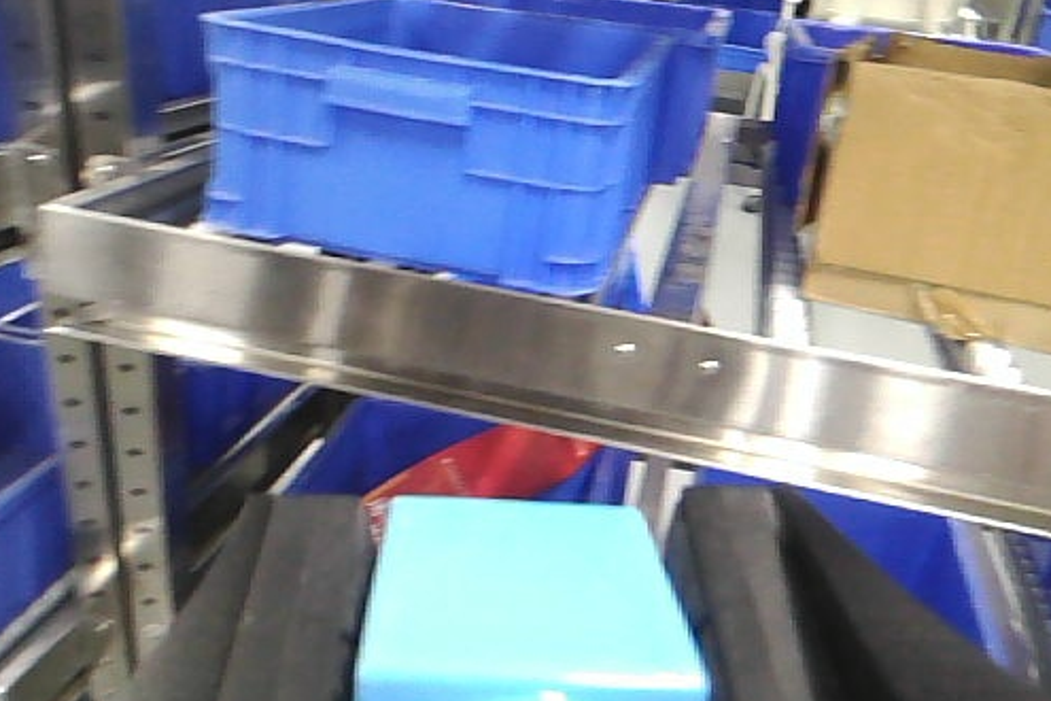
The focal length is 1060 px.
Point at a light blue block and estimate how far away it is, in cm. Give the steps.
Position in the image: (531, 685)
Edge pixels: (357, 662), (701, 662)
Size in pixels = 701 - 357 = 344 px
Physical size: about 2.8 cm
Distance from the camera = focal length * physical size / size in pixels = 1060 * 2.8 / 344 = 8.6 cm
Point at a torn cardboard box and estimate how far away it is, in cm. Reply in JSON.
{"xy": [998, 196], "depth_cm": 79.5}
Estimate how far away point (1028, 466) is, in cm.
69.3
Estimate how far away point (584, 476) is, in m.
1.26
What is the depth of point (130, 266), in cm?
78.9
